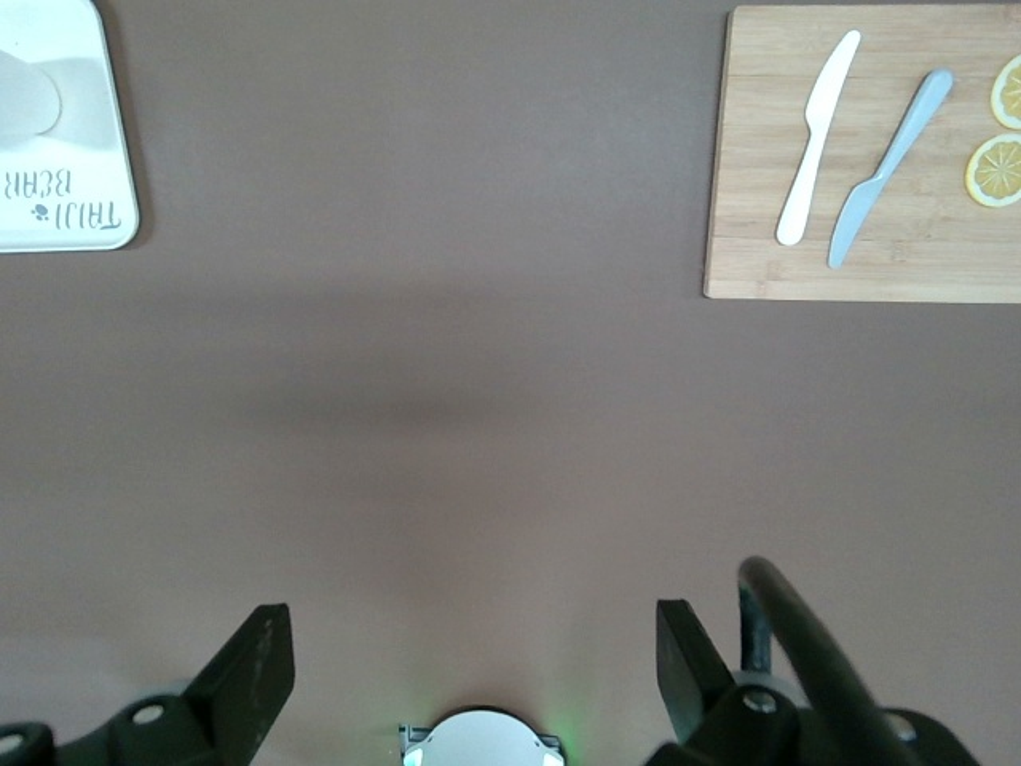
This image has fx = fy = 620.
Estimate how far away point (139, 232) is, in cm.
57.3
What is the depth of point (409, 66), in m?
0.53
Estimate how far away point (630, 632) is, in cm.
67.3
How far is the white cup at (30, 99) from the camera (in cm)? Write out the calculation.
Physical span ≈ 6.0 cm
Opposite edges: (30, 64), (30, 136)
Apparent span = 136 − 64 = 72 px
Distance = focal length × physical span / apparent span = 620 × 6.0 / 72 = 51.7 cm
